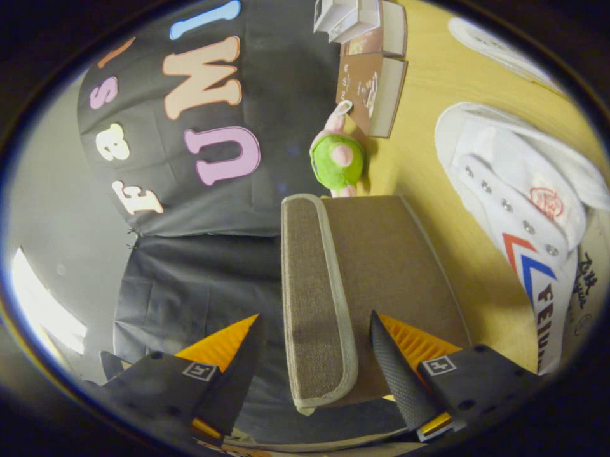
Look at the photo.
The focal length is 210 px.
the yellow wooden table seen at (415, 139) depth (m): 0.228
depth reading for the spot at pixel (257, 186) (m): 0.979
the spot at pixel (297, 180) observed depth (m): 0.939
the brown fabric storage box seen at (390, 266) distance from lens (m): 0.190
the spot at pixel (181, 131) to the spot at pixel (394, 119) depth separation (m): 0.441
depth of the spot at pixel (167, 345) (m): 0.707
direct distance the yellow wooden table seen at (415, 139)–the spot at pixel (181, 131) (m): 0.919
